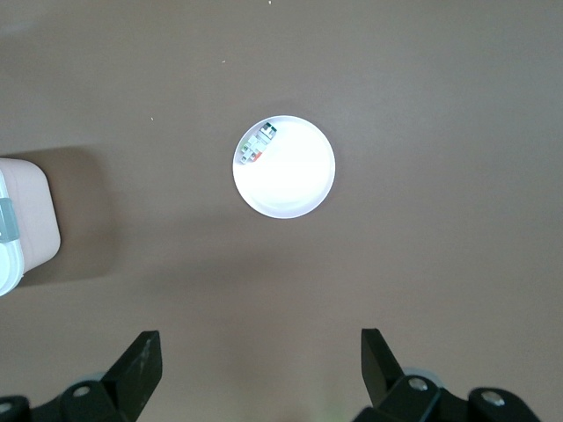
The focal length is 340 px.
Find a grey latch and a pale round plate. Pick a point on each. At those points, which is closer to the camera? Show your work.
Grey latch: pixel (9, 224), depth: about 50.1 cm
Pale round plate: pixel (286, 184), depth: about 63.0 cm
Compare the depths: 50.1 < 63.0
Closer to the camera: grey latch
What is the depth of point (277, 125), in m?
0.608
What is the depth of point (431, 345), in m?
0.672
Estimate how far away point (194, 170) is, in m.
0.634
